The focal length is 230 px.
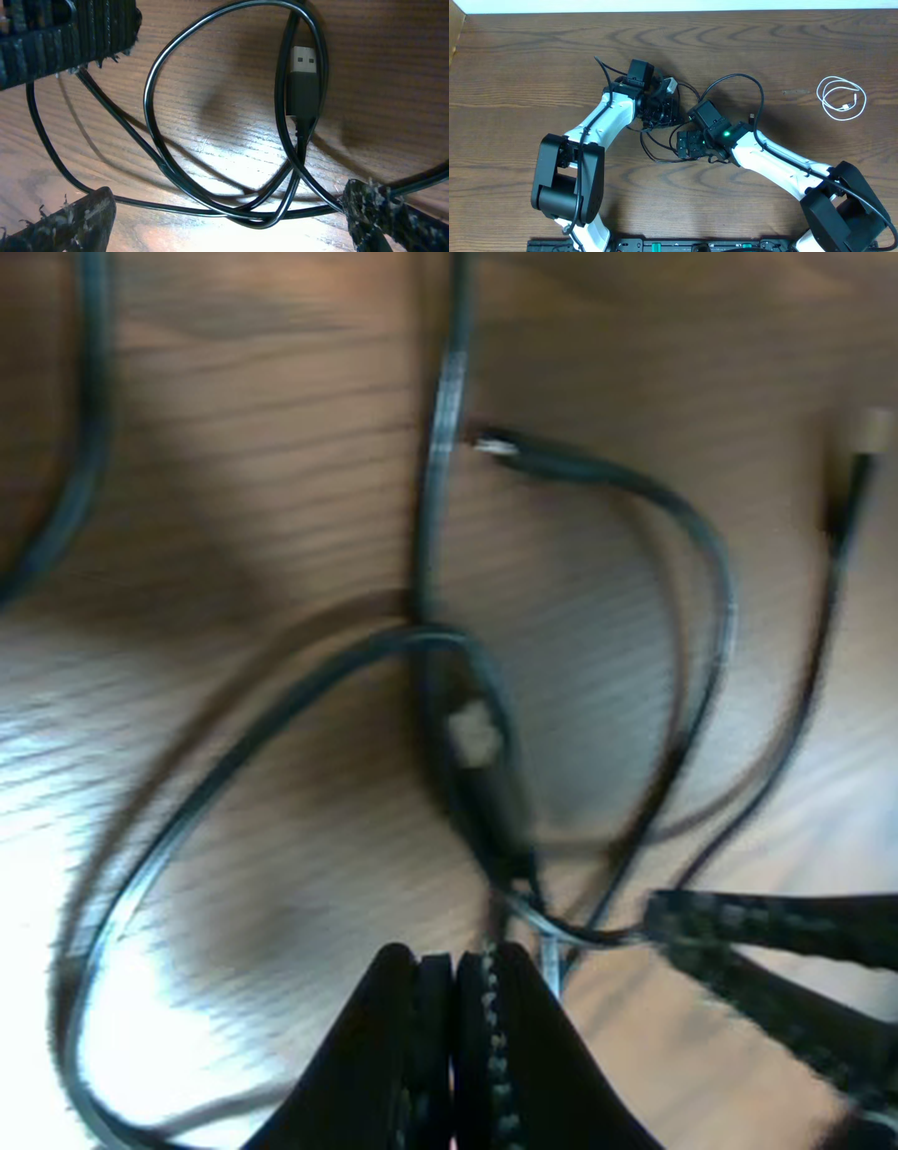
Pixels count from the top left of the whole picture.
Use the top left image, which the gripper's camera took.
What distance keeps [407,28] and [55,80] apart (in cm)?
22.2

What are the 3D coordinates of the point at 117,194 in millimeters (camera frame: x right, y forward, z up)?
(-82, 177, -55)

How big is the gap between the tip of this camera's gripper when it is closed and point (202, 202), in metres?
0.045

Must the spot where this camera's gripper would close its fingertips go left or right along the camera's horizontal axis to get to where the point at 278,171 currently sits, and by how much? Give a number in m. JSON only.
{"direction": "right", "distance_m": 0.032}

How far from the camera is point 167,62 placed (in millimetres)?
139

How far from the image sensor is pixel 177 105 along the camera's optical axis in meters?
0.143

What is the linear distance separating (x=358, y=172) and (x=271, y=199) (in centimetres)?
4.9

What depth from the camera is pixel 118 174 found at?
172 millimetres

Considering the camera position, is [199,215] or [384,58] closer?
[384,58]

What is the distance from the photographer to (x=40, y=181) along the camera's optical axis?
0.206 meters

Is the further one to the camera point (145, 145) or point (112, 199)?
point (145, 145)

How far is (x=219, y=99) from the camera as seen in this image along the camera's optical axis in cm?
13.3

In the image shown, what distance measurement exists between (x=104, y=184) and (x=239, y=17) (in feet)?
0.516

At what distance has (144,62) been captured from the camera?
145 mm

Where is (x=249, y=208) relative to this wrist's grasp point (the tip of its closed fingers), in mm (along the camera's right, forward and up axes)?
(16, 40, -15)

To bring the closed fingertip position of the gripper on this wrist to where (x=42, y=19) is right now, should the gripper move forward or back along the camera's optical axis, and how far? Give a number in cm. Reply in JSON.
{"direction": "back", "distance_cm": 4.7}

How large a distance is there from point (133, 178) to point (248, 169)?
8.9cm

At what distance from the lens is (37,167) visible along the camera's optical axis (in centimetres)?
20.3

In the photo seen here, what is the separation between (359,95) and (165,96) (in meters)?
0.109

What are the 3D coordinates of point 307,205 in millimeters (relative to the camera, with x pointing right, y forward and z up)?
(48, 129, -46)

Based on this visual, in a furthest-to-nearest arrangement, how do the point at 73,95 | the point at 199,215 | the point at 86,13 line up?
the point at 73,95 > the point at 199,215 > the point at 86,13

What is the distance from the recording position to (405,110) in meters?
0.105

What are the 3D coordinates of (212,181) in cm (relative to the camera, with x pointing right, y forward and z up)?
(-0.7, 14.6, -3.6)

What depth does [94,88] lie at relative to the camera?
16.1cm

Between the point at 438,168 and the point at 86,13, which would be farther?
the point at 438,168

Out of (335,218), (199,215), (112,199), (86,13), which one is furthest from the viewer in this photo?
(199,215)

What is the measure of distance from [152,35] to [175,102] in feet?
0.142
